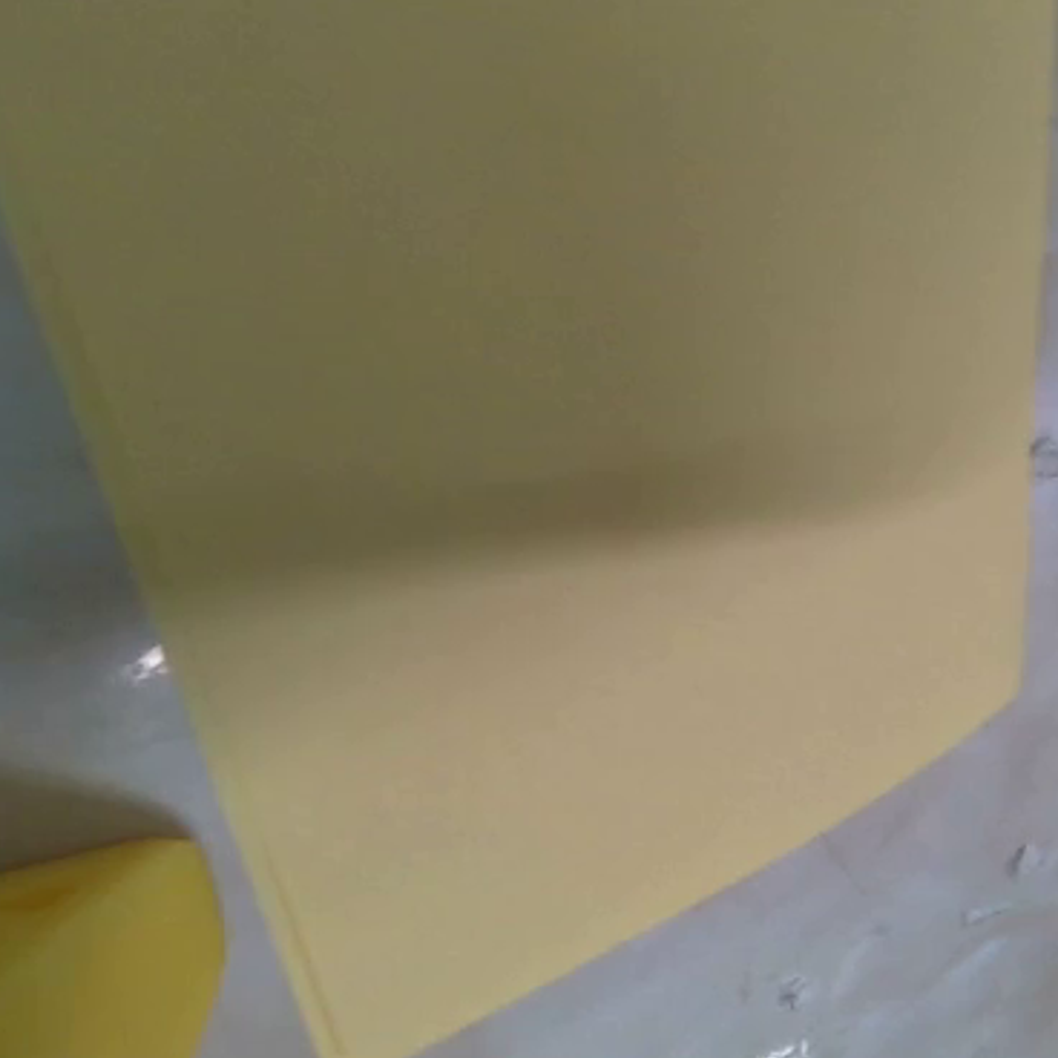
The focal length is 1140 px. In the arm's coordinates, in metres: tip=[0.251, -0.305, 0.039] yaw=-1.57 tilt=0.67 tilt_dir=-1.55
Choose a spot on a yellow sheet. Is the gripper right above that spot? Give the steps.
Yellow sheet: at (518, 179)
Where the gripper would land: (550, 754)
Error right in the picture: about 0.001 m
Error up in the picture: about 0.055 m
Picture right, in the arm's axes = (cos(yaw), sin(yaw)) = (cos(-1.57), sin(-1.57)) = (0.001, -1.000)
Picture up, in the arm's axes = (-sin(yaw), cos(yaw)) = (1.000, 0.001)
Move = error right * picture right + error up * picture up = 0.001 * (0.001, -1.000) + 0.055 * (1.000, 0.001) = (0.055, -0.001) m
Goal = tip + move = (0.251, -0.305) + (0.055, -0.001) = (0.306, -0.306) m
Distance to move = sqrt(0.055^2 + (-0.001)^2) = 0.055 m
Lined up (within 0.02 m)? 0.055 >= 0.02, so no
